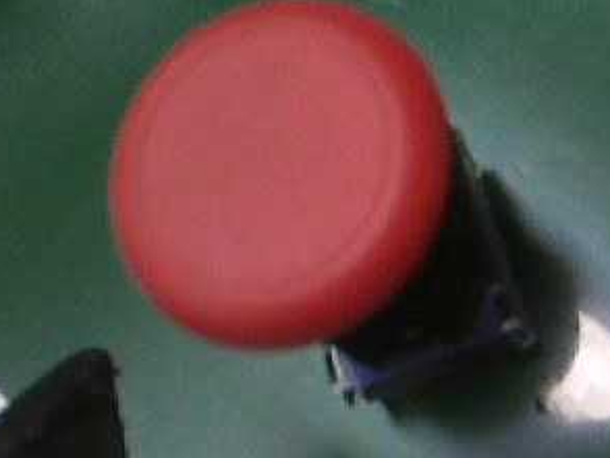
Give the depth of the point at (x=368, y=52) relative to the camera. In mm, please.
110 millimetres.

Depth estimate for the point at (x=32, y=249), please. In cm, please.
20.5 centimetres.

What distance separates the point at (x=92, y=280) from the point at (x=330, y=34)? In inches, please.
4.0 inches.

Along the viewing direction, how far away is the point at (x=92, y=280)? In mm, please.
199 millimetres.

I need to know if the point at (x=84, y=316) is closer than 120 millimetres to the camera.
No.

